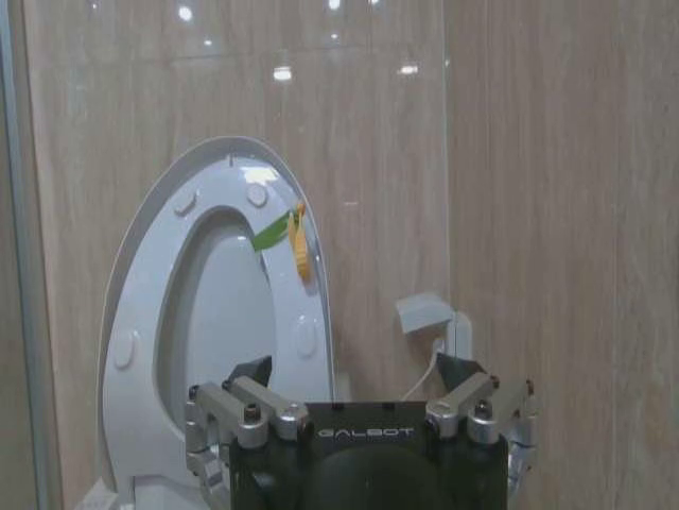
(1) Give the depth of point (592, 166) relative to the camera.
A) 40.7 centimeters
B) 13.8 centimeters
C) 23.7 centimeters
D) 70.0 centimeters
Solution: A
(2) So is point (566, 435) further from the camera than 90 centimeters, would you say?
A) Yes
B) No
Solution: B
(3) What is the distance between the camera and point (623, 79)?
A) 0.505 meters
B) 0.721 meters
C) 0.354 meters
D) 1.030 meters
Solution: C
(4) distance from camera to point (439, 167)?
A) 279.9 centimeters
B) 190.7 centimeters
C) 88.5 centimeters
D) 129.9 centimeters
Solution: C
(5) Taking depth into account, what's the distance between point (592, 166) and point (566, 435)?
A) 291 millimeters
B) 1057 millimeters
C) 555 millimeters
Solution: A
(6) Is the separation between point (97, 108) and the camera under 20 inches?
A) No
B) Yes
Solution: A
